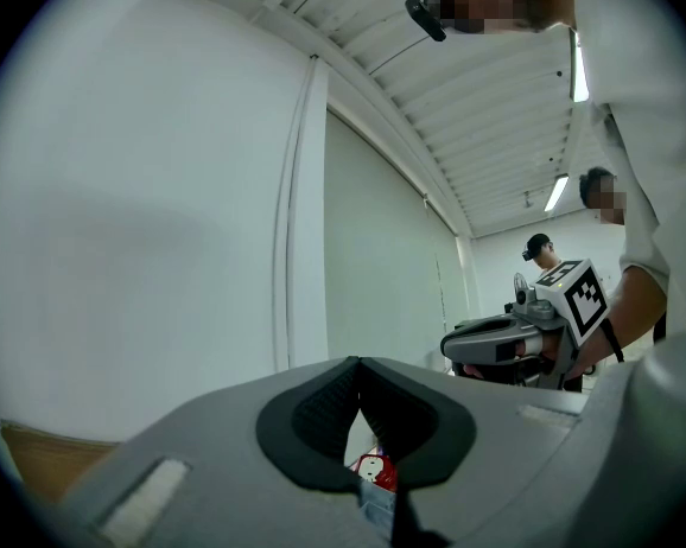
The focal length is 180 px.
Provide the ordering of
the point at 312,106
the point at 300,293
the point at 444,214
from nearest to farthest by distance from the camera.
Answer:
1. the point at 300,293
2. the point at 312,106
3. the point at 444,214

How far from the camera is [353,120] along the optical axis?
1.116 m

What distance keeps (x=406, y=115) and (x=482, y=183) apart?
5.617 ft

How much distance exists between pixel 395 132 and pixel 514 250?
361.0 centimetres

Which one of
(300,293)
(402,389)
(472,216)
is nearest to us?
(402,389)

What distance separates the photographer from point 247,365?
308 mm

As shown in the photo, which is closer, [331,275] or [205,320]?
[205,320]

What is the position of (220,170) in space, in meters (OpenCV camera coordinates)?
(-0.286, -0.237, 0.336)

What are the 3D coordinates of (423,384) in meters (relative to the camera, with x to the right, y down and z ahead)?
(0.035, 0.049, 0.067)

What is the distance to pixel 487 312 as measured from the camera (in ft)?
9.913

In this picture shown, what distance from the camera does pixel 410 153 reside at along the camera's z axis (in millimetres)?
1517

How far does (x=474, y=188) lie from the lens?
7.337ft

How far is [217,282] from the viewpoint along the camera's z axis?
0.308 m

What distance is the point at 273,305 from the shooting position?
1.234 feet

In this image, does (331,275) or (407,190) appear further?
(407,190)

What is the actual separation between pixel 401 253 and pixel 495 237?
3558mm

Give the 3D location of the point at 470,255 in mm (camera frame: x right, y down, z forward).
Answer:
(2619, -376, 3171)

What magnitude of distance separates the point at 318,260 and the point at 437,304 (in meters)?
1.661

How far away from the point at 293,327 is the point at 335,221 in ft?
2.037

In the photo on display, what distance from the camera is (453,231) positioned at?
312.8cm

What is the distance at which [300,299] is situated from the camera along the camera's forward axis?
399mm

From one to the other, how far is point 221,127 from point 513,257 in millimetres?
4633

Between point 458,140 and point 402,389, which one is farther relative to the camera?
point 458,140
